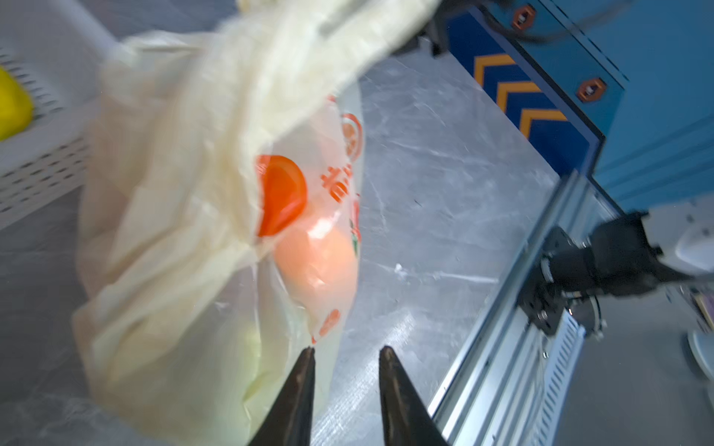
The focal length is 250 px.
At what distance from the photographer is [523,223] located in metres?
0.46

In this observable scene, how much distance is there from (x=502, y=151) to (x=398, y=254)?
35.1 cm

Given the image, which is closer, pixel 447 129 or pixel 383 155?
pixel 383 155

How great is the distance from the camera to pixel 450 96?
523 millimetres

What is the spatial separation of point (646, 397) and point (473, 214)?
1.297ft

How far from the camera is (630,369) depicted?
0.42m

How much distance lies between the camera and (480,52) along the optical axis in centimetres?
61.5

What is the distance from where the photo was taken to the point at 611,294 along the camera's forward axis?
1.110 ft

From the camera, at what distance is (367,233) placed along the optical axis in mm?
337

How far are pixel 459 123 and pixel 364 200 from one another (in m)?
0.29

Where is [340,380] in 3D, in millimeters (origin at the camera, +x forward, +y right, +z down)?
(260, -10, 157)

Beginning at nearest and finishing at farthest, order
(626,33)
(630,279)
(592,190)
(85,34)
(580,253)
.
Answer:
(85,34)
(630,279)
(580,253)
(626,33)
(592,190)

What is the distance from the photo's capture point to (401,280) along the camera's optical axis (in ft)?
1.08

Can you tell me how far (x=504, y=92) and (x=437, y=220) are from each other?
1.489ft

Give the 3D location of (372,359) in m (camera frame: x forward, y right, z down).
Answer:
(0.280, 0.026, 0.147)

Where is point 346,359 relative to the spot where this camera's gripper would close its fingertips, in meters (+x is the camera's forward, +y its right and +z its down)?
(0.174, -0.003, 0.092)

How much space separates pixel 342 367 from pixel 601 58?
699mm

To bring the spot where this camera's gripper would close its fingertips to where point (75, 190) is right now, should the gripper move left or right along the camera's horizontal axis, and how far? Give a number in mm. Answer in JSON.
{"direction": "left", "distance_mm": 263}

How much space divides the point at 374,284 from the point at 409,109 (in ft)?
1.03

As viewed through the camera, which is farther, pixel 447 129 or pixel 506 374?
pixel 447 129

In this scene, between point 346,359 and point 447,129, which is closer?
point 346,359

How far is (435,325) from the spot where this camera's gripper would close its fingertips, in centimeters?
26.5

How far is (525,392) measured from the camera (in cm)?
33.4

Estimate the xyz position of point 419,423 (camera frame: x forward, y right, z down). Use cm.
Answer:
(6.1, 1.7, 4.7)

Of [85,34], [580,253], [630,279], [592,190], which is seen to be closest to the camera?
[85,34]

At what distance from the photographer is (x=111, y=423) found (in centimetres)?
19.5

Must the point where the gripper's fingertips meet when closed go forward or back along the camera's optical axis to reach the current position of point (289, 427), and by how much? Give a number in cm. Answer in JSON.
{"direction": "back", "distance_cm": 3.5}
